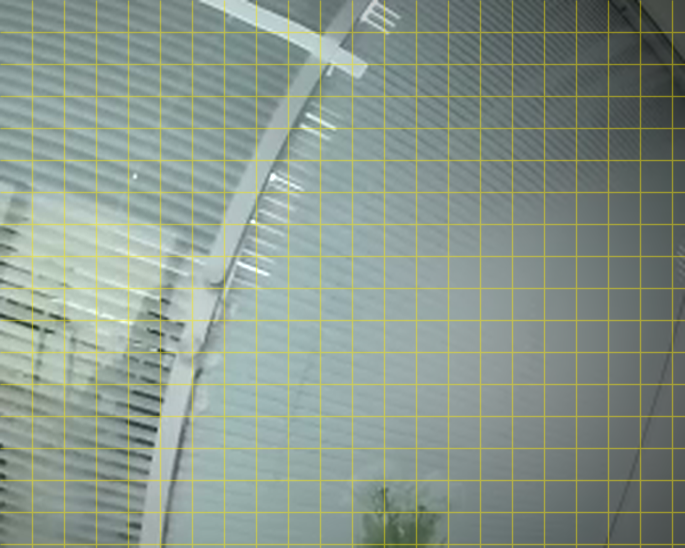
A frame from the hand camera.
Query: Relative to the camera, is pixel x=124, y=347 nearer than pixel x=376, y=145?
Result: yes
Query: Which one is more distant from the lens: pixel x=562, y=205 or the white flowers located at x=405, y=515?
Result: pixel x=562, y=205
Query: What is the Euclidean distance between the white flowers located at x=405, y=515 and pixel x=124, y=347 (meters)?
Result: approx. 0.45 meters
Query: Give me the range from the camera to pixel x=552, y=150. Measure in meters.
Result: approx. 0.81 meters
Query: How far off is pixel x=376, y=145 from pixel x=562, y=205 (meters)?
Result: approx. 0.43 meters
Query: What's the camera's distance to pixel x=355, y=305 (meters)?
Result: approx. 0.67 meters
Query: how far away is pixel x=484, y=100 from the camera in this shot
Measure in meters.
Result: approx. 0.78 meters
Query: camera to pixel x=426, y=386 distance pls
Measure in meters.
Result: approx. 0.68 meters
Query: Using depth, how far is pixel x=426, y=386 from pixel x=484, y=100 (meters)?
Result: approx. 0.57 meters
